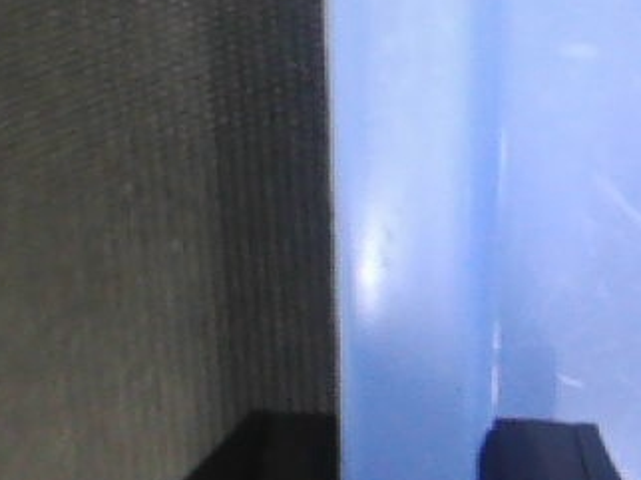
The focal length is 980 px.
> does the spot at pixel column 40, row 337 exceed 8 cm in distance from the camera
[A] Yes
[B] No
A
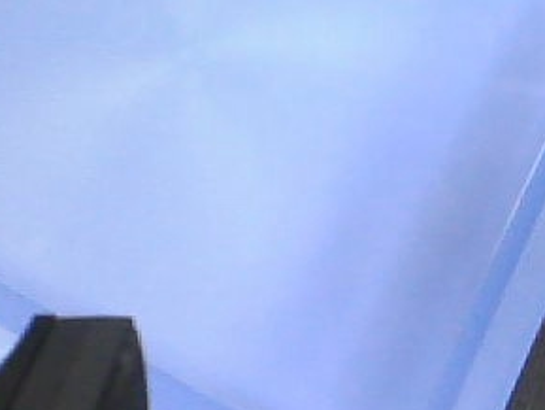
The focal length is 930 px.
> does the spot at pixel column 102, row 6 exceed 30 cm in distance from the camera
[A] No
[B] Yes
B
